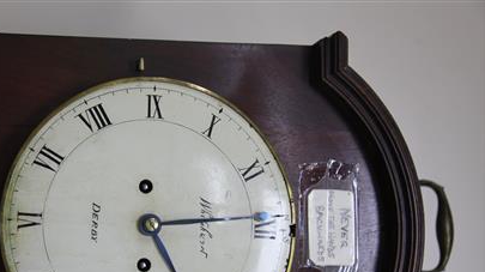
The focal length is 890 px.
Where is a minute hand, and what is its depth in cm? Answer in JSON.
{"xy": [212, 219], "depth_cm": 62.4}
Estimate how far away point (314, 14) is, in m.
0.772
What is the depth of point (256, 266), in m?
0.629
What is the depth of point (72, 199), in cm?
61.4
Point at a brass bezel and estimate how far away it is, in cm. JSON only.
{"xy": [8, 192], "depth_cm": 60.9}
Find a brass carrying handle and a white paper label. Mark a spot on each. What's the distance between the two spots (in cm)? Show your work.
Brass carrying handle: pixel (441, 228), depth ~ 69.4 cm
White paper label: pixel (331, 227), depth ~ 64.4 cm
Difference across the image ~ 9.5 cm
Depth difference = 69.4 - 64.4 = 5.0 cm
Total distance = sqrt(difference across the image**2 + depth difference**2) = sqrt(9.5**2 + 5.0**2) = 10.7 cm
